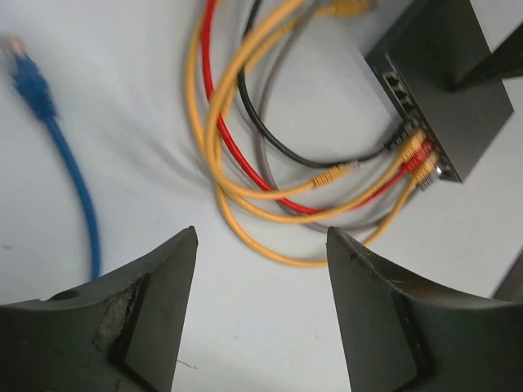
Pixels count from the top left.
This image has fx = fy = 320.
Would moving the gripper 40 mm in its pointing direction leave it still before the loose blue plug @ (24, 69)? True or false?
true

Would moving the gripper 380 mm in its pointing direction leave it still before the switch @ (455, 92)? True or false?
false

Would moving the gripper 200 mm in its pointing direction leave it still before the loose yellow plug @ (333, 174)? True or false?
false

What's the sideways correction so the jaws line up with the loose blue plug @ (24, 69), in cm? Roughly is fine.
left by 12 cm

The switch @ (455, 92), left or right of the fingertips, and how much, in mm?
right by 175 mm

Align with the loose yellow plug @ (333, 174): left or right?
right

